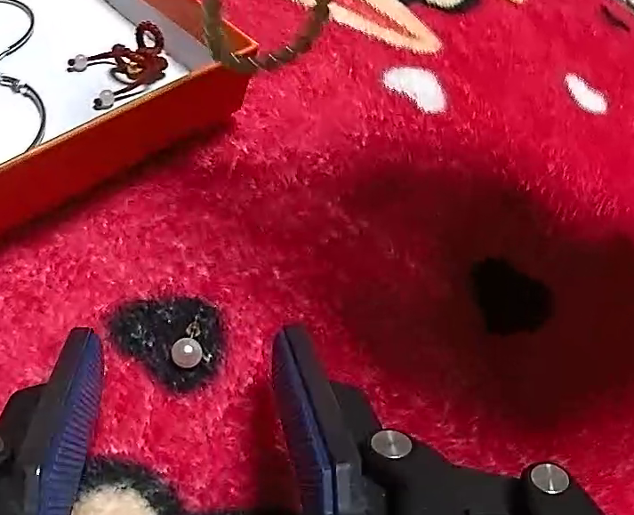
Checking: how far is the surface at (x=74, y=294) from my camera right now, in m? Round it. About 0.14 meters
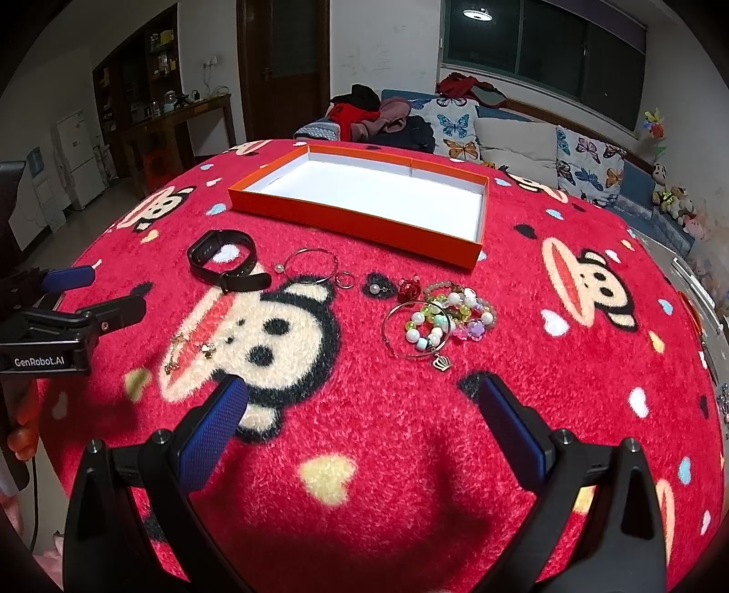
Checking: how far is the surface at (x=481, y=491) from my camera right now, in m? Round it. About 0.12 meters
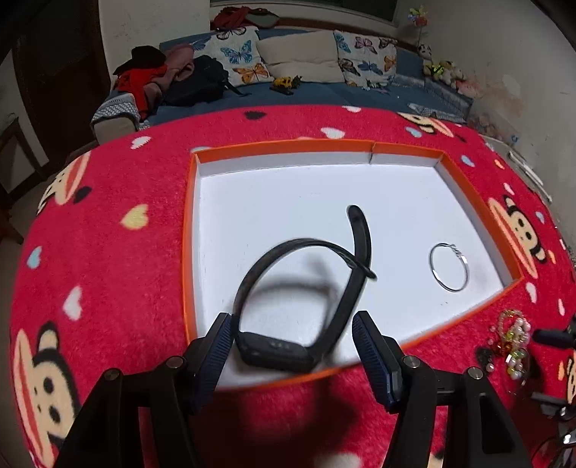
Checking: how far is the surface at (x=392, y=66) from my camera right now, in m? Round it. About 1.44 meters
